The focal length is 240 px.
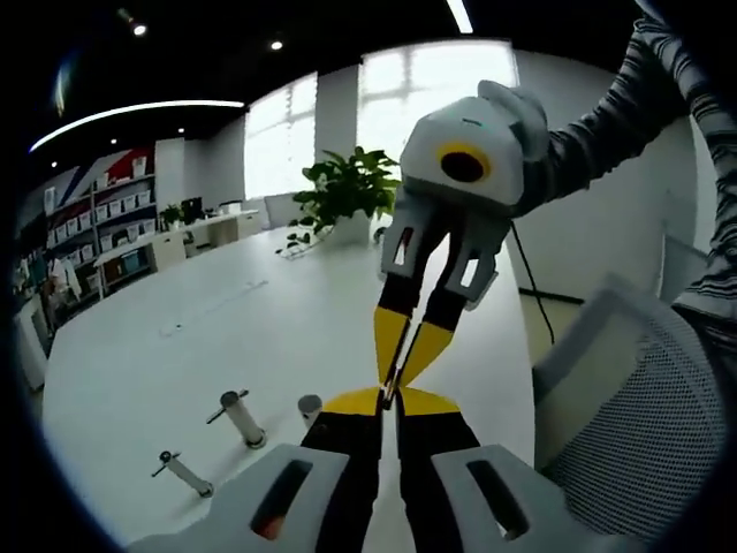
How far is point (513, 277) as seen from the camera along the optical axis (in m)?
0.576

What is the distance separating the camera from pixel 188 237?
315.4 cm

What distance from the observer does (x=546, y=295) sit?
2.007 m

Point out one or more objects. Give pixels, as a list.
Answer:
- end pin (176, 468)

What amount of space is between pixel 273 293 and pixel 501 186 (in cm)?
49.6

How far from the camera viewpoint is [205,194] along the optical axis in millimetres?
4319

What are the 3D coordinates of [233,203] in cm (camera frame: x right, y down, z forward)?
(-240.0, -126.4, 321.9)

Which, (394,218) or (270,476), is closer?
(270,476)

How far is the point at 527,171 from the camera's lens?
0.550 feet

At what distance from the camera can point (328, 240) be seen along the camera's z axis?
0.909 m

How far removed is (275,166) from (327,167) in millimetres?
3241

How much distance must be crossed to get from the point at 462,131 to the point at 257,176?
4437 mm

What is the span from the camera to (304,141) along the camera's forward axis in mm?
2926

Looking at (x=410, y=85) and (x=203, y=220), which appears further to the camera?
(x=203, y=220)

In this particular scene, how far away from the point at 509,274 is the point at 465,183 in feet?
1.843

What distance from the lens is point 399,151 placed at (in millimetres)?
2437

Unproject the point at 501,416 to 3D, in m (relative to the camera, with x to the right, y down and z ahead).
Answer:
(0.126, 0.143, 0.210)

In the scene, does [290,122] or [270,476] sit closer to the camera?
[270,476]
